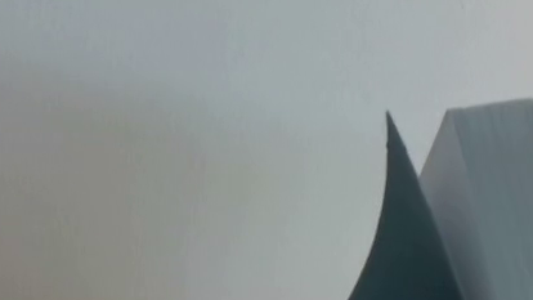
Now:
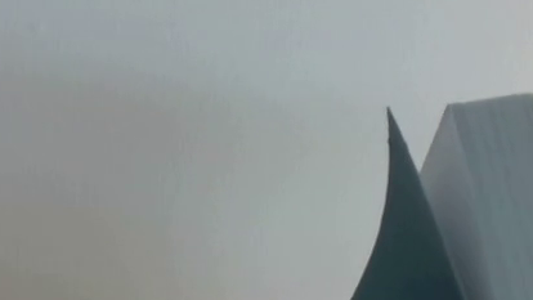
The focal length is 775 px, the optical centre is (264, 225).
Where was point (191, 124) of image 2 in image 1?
[173, 93]
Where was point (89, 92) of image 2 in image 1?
[72, 47]
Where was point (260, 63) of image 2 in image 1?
[250, 37]
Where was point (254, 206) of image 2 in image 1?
[228, 189]
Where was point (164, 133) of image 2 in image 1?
[144, 100]
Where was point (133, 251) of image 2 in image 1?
[99, 226]
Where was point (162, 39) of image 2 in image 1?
out of view
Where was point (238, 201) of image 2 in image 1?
[213, 182]
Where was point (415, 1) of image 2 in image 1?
out of view
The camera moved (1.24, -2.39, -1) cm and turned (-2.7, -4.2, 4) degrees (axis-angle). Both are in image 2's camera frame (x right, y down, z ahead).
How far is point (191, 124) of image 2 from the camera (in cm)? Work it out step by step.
Match in image 1: (173, 93)
Lens distortion: small
Without the rotation = (173, 93) rotated by (2.7, 4.2, -4) degrees = (219, 61)
Disparity in y = 61 - 124 = -63 px
Pixels from centre = 61 - 225 = -164 px
Depth = (focal length * move down - pixels from centre * move ahead) / disparity = (775 * (-2.39) - (-164) * (-1)) / (-63) = (-1852.25 - 164) / (-63) = -2016.25 / (-63) = 32.0 cm
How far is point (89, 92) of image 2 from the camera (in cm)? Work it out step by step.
Match in image 1: (72, 47)
Lens distortion: small
Without the rotation = (72, 47) rotated by (2.7, 4.2, -4) degrees = (116, 23)
Disparity in y = 23 - 92 = -69 px
Pixels from centre = 23 - 225 = -202 px
Depth = (focal length * move down - pixels from centre * move ahead) / disparity = (775 * (-2.39) - (-202) * (-1)) / (-69) = (-1852.25 - 202) / (-69) = -2054.25 / (-69) = 29.8 cm
